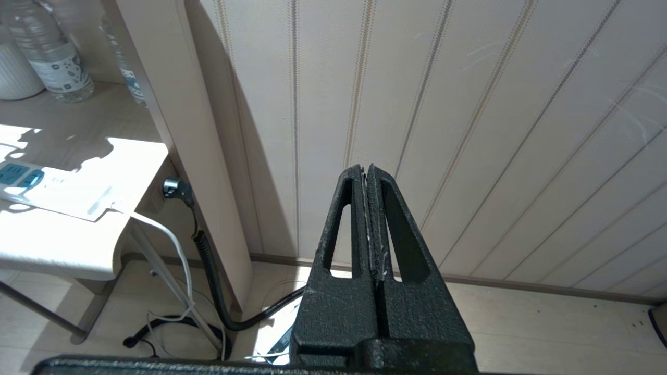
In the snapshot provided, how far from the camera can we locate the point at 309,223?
3.639ft

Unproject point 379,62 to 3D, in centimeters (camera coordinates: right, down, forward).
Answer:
(8.1, -23.4, 61.9)

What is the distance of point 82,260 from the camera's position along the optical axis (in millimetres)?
462

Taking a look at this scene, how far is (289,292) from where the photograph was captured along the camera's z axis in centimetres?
131.9

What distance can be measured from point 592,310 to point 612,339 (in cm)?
10.2

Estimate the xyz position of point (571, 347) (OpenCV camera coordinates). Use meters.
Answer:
(0.817, 0.548, 1.152)

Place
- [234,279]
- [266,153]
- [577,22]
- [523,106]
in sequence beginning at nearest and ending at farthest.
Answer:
[577,22] < [523,106] < [266,153] < [234,279]

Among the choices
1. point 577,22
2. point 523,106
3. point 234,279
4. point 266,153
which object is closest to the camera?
point 577,22

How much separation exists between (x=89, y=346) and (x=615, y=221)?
170.9 cm

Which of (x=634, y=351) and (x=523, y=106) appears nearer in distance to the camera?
(x=523, y=106)

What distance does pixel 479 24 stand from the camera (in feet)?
1.758

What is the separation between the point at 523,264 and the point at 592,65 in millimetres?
684

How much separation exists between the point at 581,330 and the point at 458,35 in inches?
46.72

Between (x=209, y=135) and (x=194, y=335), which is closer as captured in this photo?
(x=209, y=135)

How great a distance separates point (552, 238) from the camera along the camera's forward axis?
918 mm

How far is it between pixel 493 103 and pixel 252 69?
18.71 inches

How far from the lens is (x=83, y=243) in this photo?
46.9cm

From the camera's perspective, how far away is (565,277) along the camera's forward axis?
105.6cm

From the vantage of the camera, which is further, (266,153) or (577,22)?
(266,153)

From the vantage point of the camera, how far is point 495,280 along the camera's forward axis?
1.162 m

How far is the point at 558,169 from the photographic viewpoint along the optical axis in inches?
28.59

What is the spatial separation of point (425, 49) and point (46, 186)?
640 millimetres

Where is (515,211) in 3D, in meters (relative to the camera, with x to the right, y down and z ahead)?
(0.463, 0.058, 0.862)
